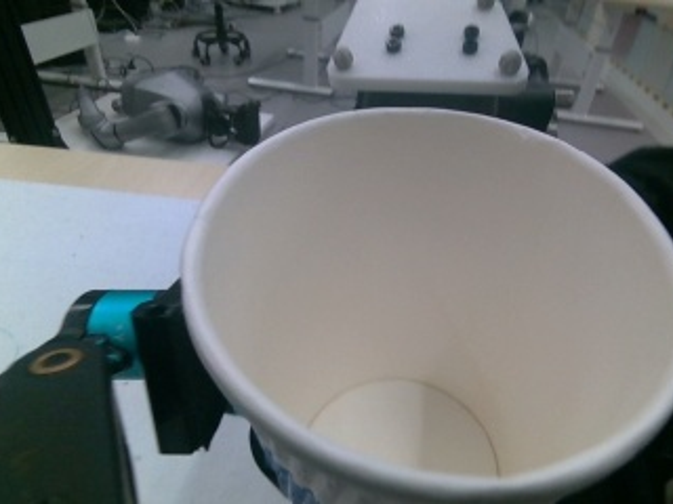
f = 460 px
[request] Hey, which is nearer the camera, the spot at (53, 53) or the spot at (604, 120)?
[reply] the spot at (53, 53)
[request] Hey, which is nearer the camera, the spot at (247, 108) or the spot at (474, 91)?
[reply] the spot at (474, 91)
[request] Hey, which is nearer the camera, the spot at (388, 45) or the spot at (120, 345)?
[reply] the spot at (120, 345)
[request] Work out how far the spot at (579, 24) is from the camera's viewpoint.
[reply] 2.97 meters
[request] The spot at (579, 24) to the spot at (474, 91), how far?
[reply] 3.61 meters
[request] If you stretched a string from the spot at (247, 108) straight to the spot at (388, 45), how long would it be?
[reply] 1.82 meters
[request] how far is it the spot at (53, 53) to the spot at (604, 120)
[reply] 2.91 meters
